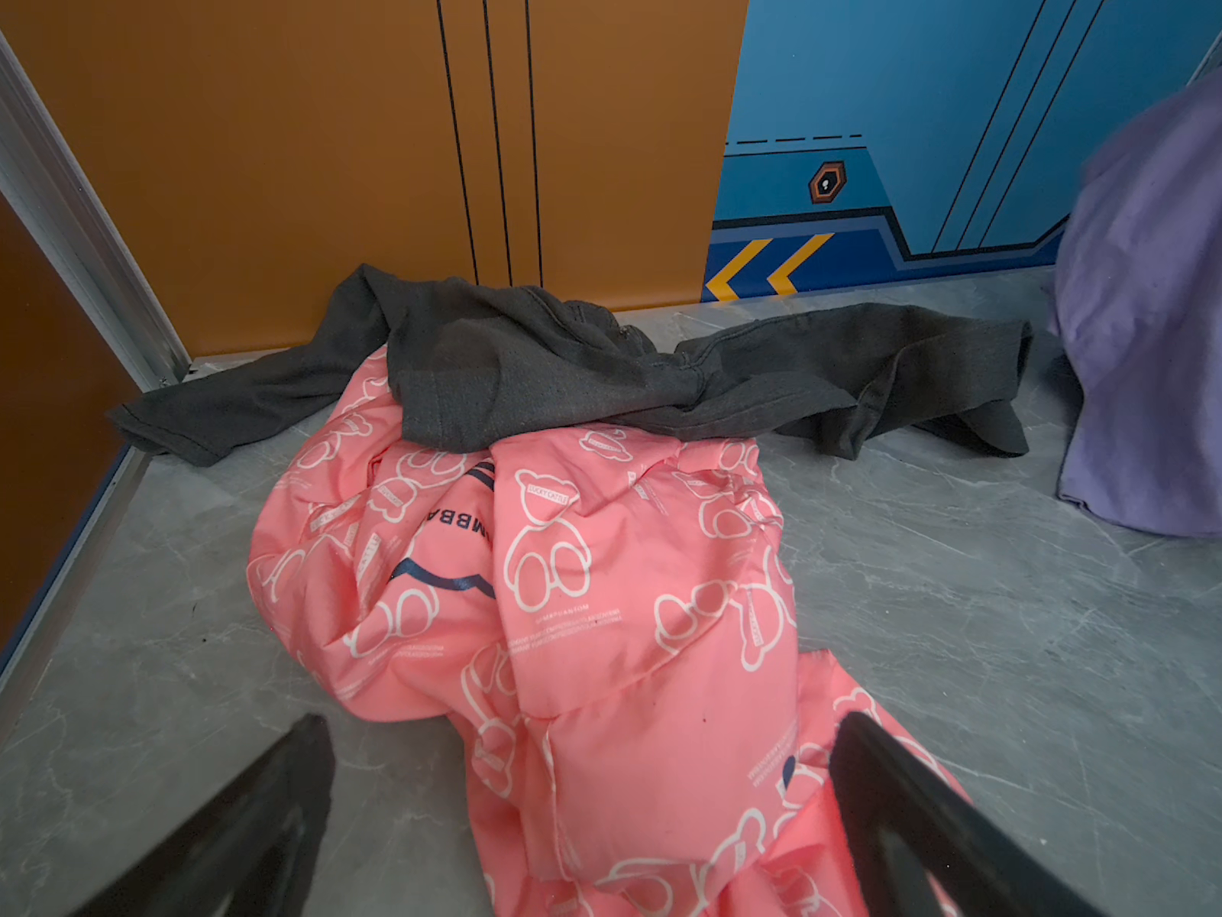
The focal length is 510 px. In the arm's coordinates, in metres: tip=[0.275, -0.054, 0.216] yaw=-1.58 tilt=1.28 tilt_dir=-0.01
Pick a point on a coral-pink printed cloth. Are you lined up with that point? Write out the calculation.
Coral-pink printed cloth: at (546, 587)
Going straight down, the gripper lands at: (583, 877)
Gap right in the picture ≈ -0.017 m
Gap up in the picture ≈ 0.085 m
Picture right, in the arm's axes = (cos(yaw), sin(yaw)) = (cos(-1.58), sin(-1.58)) = (-0.009, -1.000)
Picture up, in the arm's axes = (-sin(yaw), cos(yaw)) = (1.000, -0.009)
Move = gap right · picture right + gap up · picture up = -0.017 · (-0.009, -1.000) + 0.085 · (1.000, -0.009) = (0.085, 0.016) m
Target = tip + move = (0.275, -0.054) + (0.085, 0.016) = (0.360, -0.038) m
Distance to move = √(0.085² + 0.016²) = 0.086 m
Lined up (within 0.02 m)? 0.086 ≥ 0.02, so no
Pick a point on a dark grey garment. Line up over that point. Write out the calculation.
Dark grey garment: at (510, 361)
Going straight down, the gripper lands at: (583, 877)
Gap right in the picture ≈ -0.045 m
Gap up in the picture ≈ 0.226 m
Picture right, in the arm's axes = (cos(yaw), sin(yaw)) = (cos(-1.58), sin(-1.58)) = (-0.009, -1.000)
Picture up, in the arm's axes = (-sin(yaw), cos(yaw)) = (1.000, -0.009)
Move = gap right · picture right + gap up · picture up = -0.045 · (-0.009, -1.000) + 0.226 · (1.000, -0.009) = (0.226, 0.043) m
Target = tip + move = (0.275, -0.054) + (0.226, 0.043) = (0.501, -0.011) m
Distance to move = √(0.226² + 0.043²) = 0.230 m
Lined up already (within 0.02 m)? 0.230 ≥ 0.02, so no
